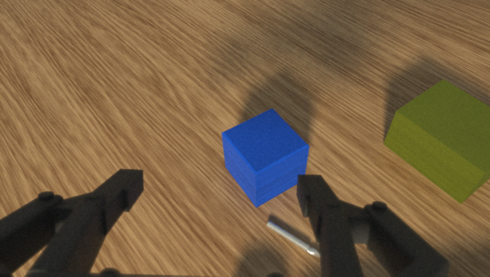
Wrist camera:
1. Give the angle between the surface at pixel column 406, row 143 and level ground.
90 degrees
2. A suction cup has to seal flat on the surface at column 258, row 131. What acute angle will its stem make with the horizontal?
90 degrees
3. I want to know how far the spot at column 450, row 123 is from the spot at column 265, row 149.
0.115 m
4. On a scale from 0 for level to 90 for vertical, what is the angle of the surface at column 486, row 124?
0 degrees
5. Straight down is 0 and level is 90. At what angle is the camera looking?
40 degrees
